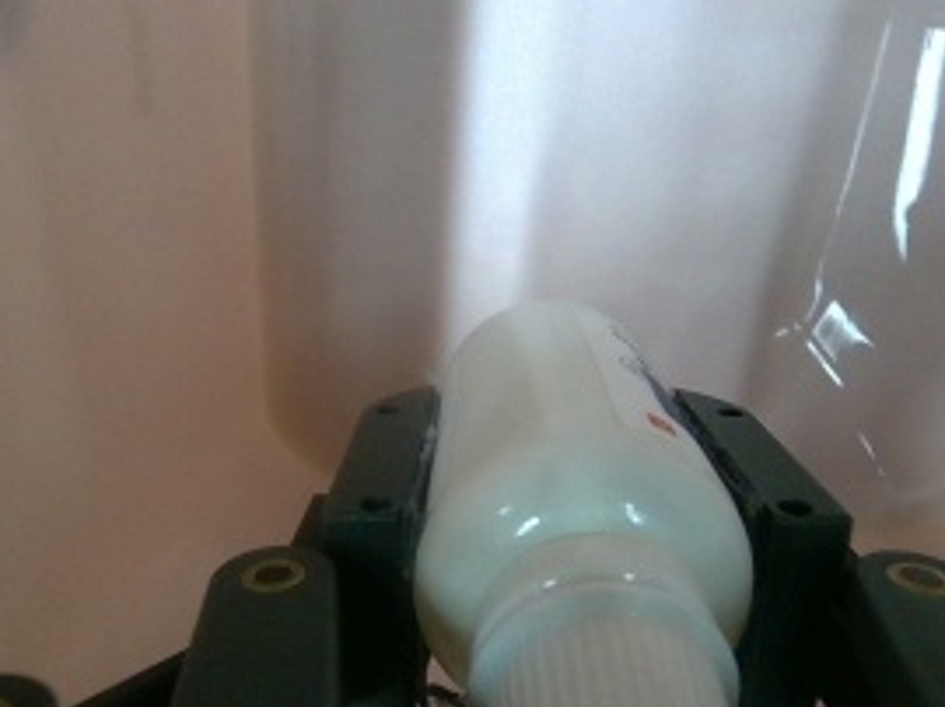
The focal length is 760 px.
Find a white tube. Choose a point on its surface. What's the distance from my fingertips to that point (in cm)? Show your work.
Where the fingertips would meet: pixel (535, 463), depth ≈ 11.2 cm
White tube: pixel (572, 526), depth ≈ 7.0 cm
Forward = object depth − fingertip depth = 7.0 − 11.2 = -4.2 cm
Right of the fingertips ≈ 0.0 cm
Down from the fingertips ≈ 0.3 cm
Straight-line distance = √(forward² + right² + down²) = √((-4.2)² + 0.0² + 0.3²) = 4.2 cm
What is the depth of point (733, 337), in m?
0.142
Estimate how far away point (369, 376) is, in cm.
15.1
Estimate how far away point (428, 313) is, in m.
0.145
